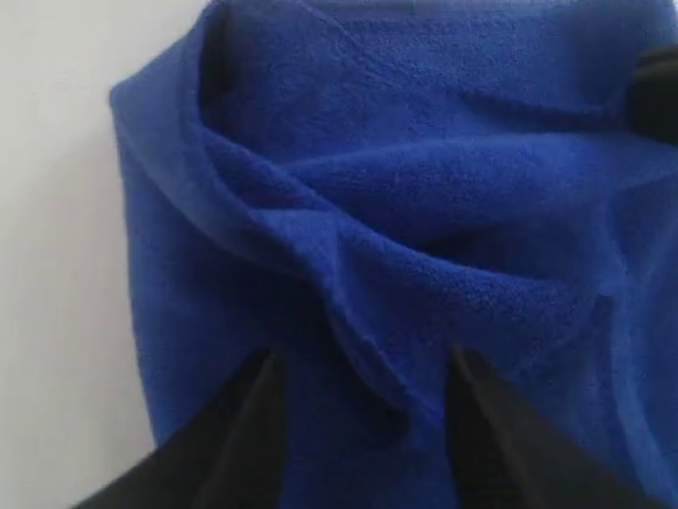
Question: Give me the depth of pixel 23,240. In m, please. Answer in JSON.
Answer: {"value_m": 0.160}

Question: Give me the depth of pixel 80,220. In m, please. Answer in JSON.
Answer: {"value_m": 0.165}

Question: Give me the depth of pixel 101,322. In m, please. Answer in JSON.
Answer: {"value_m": 0.163}

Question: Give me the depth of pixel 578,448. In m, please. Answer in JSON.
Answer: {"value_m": 0.080}

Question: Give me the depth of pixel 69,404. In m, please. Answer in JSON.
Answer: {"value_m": 0.158}

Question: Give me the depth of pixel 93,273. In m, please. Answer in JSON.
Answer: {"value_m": 0.165}

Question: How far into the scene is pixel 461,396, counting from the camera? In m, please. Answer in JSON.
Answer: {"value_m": 0.105}

